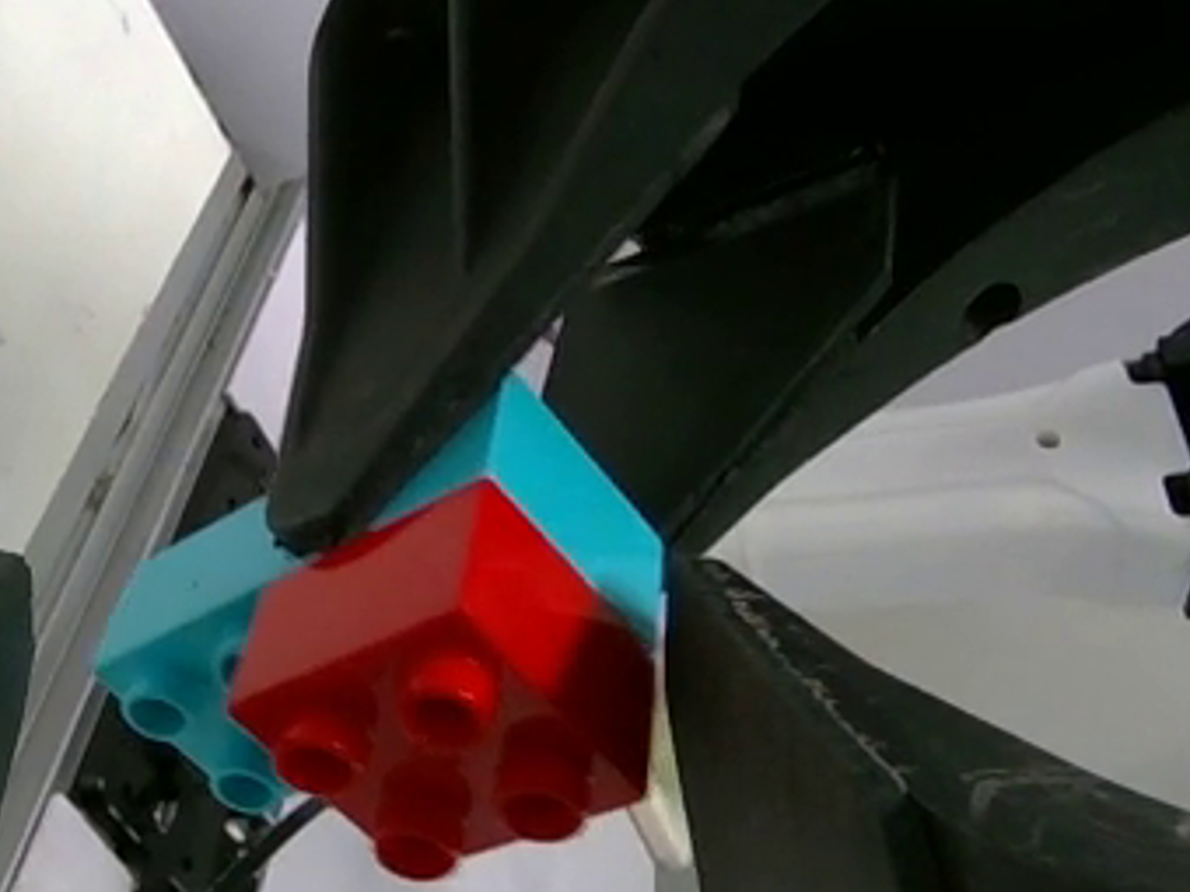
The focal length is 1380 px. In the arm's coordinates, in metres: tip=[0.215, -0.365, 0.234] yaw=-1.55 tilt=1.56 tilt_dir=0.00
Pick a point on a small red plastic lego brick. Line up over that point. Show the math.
Small red plastic lego brick: pixel (442, 683)
Spot straight below the gripper: (340, 587)
Gap right in the picture ≈ -0.007 m, after correcting for the viewing angle (in raw pixels, the point is right of the landing spot)
Gap up in the picture ≈ -0.018 m
Picture right, in the arm's axes = (cos(yaw), sin(yaw)) = (cos(-1.55), sin(-1.55)) = (0.021, -1.000)
Picture up, in the arm's axes = (-sin(yaw), cos(yaw)) = (1.000, 0.021)
Move = gap right × picture right + gap up × picture up = -0.007 × (0.021, -1.000) + (-0.018) × (1.000, 0.021) = (-0.018, 0.007) m
Goal = tip + move = (0.215, -0.365) + (-0.018, 0.007) = (0.197, -0.358) m
Distance to move = √((-0.018)² + 0.007²) = 0.019 m
Already lined up (within 0.02 m)? 0.019 < 0.02, so yes
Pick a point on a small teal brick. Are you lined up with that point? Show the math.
Small teal brick: pixel (512, 446)
Spot straight below the gripper: (340, 587)
Gap right in the picture ≈ -0.001 m
Gap up in the picture ≈ 0.012 m
Picture right, in the arm's axes = (cos(yaw), sin(yaw)) = (cos(-1.55), sin(-1.55)) = (0.021, -1.000)
Picture up, in the arm's axes = (-sin(yaw), cos(yaw)) = (1.000, 0.021)
Move = gap right × picture right + gap up × picture up = -0.001 × (0.021, -1.000) + 0.012 × (1.000, 0.021) = (0.012, 0.001) m
Goal = tip + move = (0.215, -0.365) + (0.012, 0.001) = (0.227, -0.364) m
Distance to move = √(0.012² + 0.001²) = 0.012 m
Lined up (within 0.02 m)? 0.012 < 0.02, so yes
